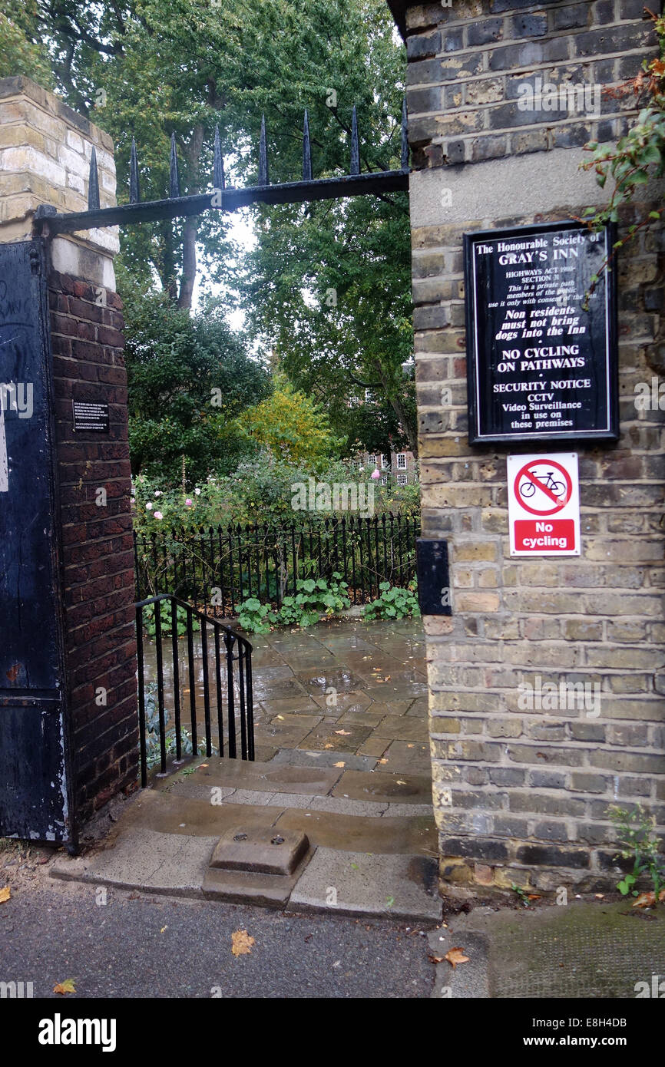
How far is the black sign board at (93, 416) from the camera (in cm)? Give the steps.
Opposite edges: (73, 416), (109, 416)
Real size ≈ 16.7 cm
Size in pixels = 109 - 73 = 36 px
Focal length ≈ 710 px
Depth = focal length * real size / size in pixels = 710 * 16.7 / 36 = 329.4 cm
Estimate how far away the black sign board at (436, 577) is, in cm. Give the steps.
Opposite edges: (430, 539), (435, 616)
Real size ≈ 27.7 cm
Size in pixels = sqrt((435 - 430)^2 + (616 - 539)^2) = 77 px
Depth = focal length * real size / size in pixels = 710 * 27.7 / 77 = 255.4 cm
